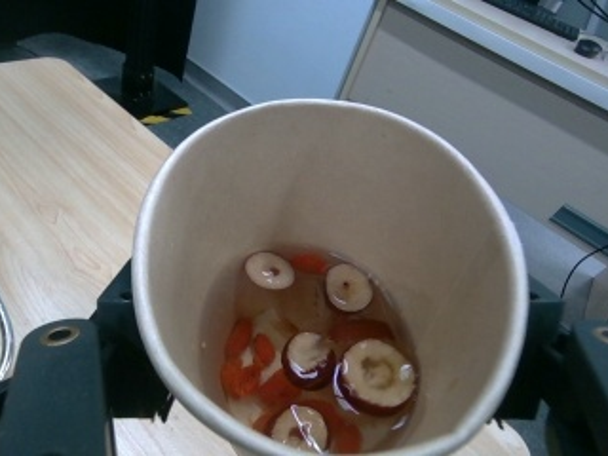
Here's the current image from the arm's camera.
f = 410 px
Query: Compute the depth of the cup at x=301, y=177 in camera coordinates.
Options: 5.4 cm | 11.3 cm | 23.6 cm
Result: 11.3 cm
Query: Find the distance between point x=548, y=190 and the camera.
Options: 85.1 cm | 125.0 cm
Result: 125.0 cm
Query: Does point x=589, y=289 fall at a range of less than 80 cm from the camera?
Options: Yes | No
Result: No
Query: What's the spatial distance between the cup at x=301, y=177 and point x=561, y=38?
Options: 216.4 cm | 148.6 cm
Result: 148.6 cm
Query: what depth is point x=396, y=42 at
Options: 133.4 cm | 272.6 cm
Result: 133.4 cm
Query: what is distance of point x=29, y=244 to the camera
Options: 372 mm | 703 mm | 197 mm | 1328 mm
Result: 372 mm
